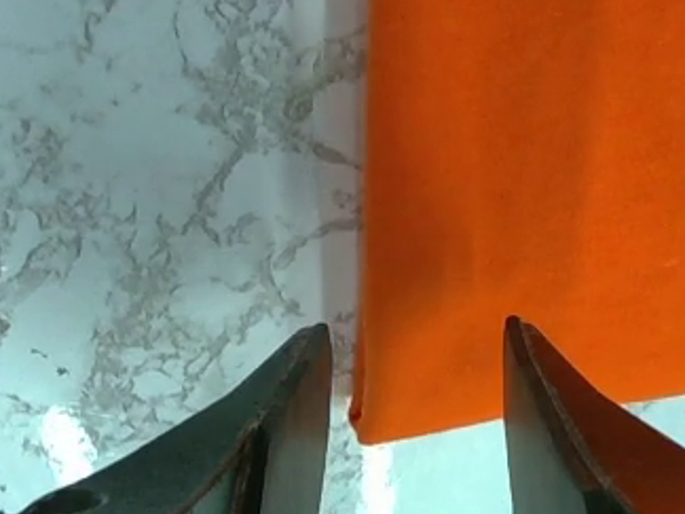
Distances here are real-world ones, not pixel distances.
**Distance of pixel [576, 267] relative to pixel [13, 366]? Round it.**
approx. 11 cm

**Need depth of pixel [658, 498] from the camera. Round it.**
approx. 7 cm

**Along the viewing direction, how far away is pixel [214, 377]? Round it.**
approx. 17 cm

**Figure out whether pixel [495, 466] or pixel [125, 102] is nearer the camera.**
pixel [125, 102]

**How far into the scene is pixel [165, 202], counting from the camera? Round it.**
approx. 15 cm

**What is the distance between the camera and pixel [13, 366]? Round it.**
approx. 16 cm

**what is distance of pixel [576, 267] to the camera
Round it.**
approx. 18 cm

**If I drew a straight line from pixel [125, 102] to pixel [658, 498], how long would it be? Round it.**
approx. 10 cm

